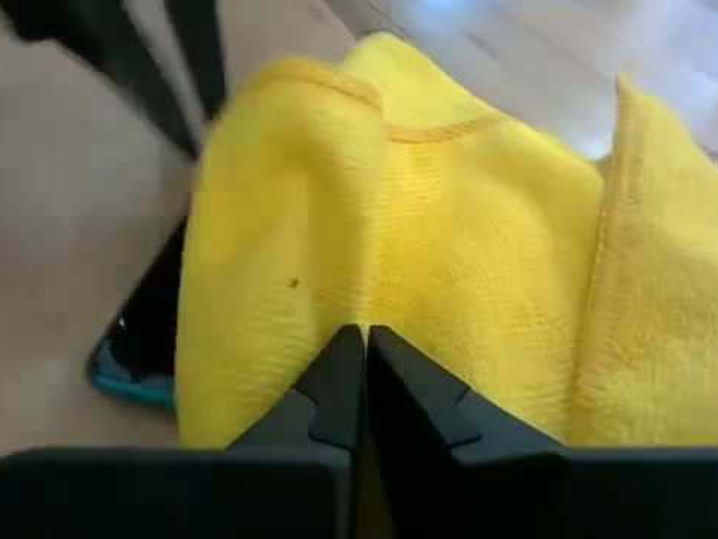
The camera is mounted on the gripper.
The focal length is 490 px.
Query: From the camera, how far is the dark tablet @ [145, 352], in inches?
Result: 4.8 inches
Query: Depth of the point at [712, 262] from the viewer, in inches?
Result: 5.2 inches
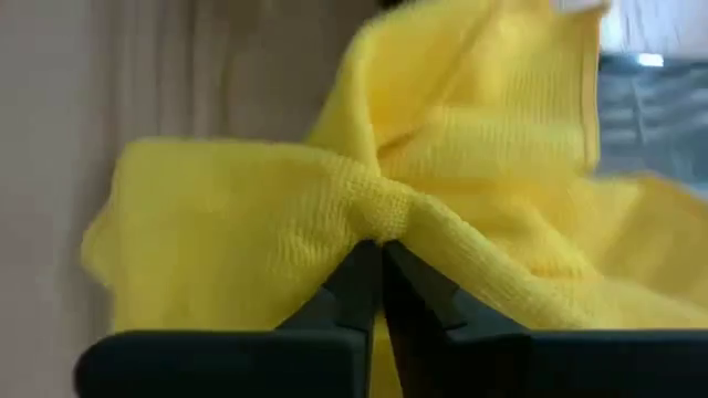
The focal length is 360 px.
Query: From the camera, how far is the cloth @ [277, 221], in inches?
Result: 3.9 inches
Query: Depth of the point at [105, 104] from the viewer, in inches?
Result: 5.1 inches
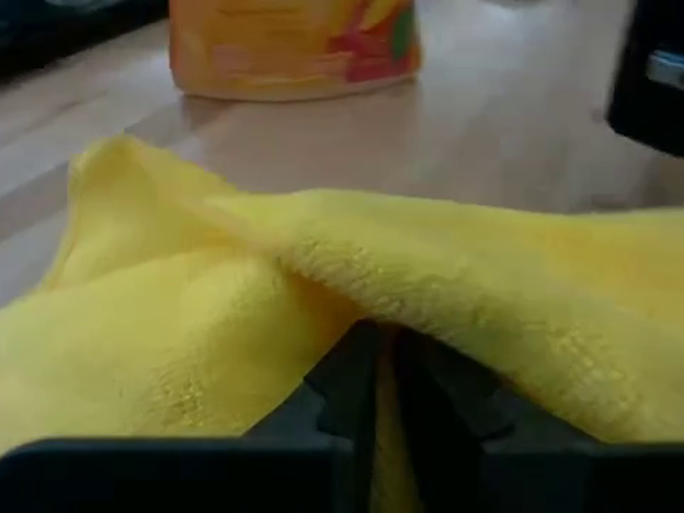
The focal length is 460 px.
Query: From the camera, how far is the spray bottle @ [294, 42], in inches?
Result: 8.5 inches
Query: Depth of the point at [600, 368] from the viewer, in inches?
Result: 3.2 inches
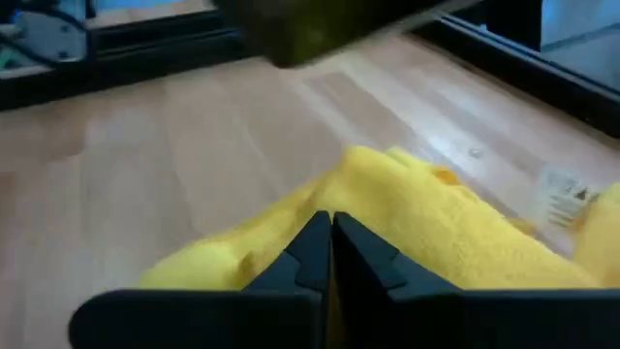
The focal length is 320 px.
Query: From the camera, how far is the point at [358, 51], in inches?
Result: 10.0 inches
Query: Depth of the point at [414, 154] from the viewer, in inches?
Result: 6.6 inches
